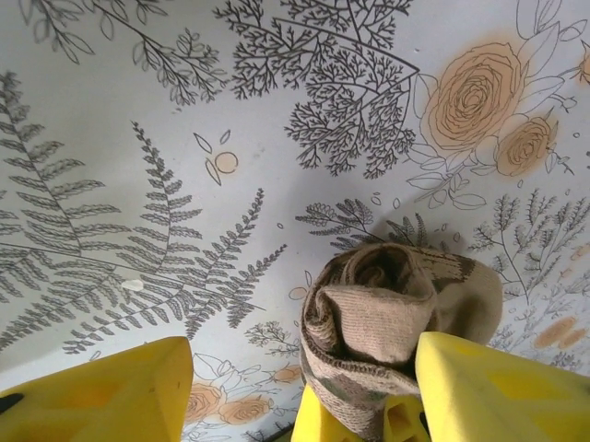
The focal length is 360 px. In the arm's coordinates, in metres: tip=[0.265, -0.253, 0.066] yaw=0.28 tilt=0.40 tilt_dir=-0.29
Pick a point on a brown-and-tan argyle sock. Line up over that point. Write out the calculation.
Brown-and-tan argyle sock: at (382, 294)
Spot straight below the gripper: (255, 232)
Error right in the picture ≈ 0.029 m
Error up in the picture ≈ 0.000 m
Picture right, in the arm's axes = (cos(yaw), sin(yaw)) = (cos(0.28), sin(0.28)) = (0.961, 0.276)
Picture up, in the arm's axes = (-sin(yaw), cos(yaw)) = (-0.276, 0.961)
Move = error right × picture right + error up × picture up = 0.029 × (0.961, 0.276) + 0.000 × (-0.276, 0.961) = (0.028, 0.008) m
New position = tip + move = (0.265, -0.253) + (0.028, 0.008) = (0.293, -0.245) m
Length of the move = √(0.028² + 0.008²) = 0.029 m
Lined up before moving (within 0.02 m)? 0.029 ≥ 0.02, so no
